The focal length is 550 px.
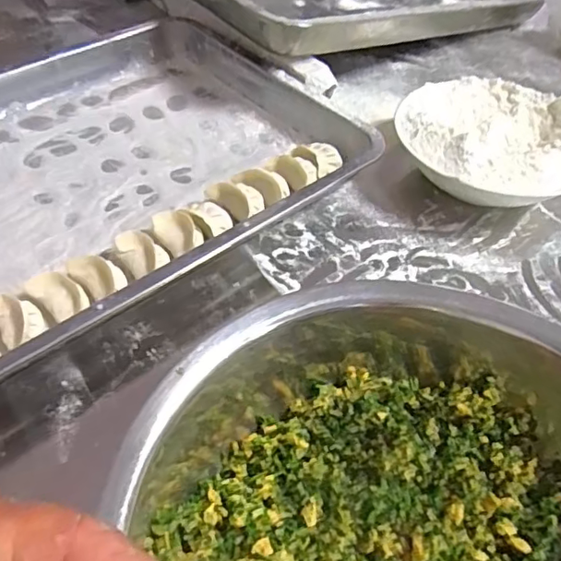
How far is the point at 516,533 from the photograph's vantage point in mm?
301

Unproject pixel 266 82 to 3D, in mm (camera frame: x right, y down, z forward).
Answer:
(-15, -203, 550)

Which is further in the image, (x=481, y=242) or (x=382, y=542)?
(x=481, y=242)

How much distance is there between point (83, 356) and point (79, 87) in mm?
335

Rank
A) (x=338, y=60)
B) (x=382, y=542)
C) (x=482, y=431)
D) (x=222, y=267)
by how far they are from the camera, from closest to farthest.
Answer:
(x=382, y=542)
(x=482, y=431)
(x=222, y=267)
(x=338, y=60)

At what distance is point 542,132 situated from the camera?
0.506m

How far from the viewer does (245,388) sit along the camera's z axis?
0.351 m

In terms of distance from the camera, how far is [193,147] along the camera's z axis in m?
0.528

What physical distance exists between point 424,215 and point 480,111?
125 mm

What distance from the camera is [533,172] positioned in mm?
438

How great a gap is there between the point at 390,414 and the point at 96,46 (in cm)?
49.2

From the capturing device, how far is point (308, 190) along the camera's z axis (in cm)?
42.3

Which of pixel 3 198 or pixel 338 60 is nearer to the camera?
pixel 3 198

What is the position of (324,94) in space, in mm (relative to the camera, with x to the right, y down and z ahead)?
(42, -181, 527)

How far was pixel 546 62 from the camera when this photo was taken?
654 mm

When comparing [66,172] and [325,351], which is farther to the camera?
[66,172]

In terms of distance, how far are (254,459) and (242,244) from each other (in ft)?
0.618

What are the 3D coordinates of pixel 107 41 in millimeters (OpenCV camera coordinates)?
(-188, -259, 570)

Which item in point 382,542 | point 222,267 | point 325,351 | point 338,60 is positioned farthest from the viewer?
point 338,60

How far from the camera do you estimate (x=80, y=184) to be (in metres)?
0.487

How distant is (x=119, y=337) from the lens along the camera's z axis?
0.385 meters

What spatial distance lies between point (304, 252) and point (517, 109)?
0.251 metres

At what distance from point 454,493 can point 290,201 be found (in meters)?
0.226
